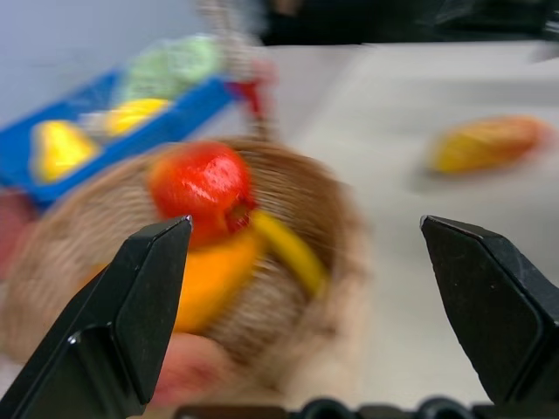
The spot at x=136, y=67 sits 549 mm from the camera.
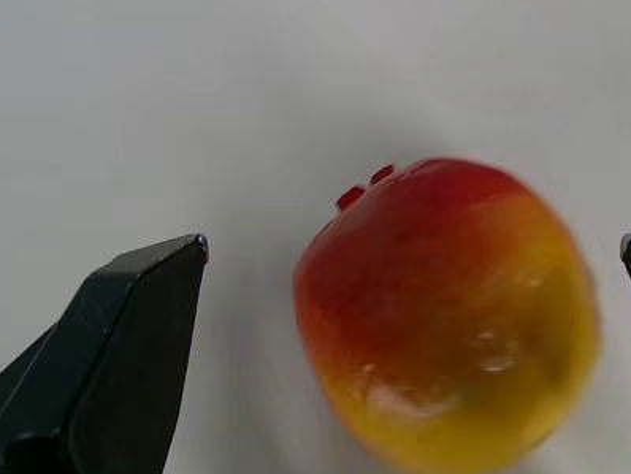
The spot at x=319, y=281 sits 136 mm from the camera.
